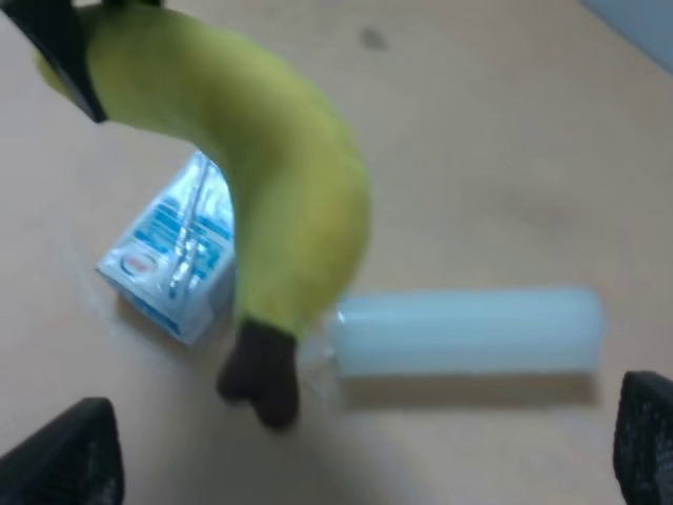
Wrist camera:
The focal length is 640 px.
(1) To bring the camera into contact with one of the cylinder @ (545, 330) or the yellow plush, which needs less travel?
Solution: the yellow plush
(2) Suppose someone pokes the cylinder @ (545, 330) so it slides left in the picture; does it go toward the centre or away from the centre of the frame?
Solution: toward the centre
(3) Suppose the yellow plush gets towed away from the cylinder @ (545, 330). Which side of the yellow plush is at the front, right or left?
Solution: left
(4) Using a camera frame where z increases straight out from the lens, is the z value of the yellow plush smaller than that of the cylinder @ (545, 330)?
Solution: yes
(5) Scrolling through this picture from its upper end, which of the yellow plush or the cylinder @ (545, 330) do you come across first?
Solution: the yellow plush
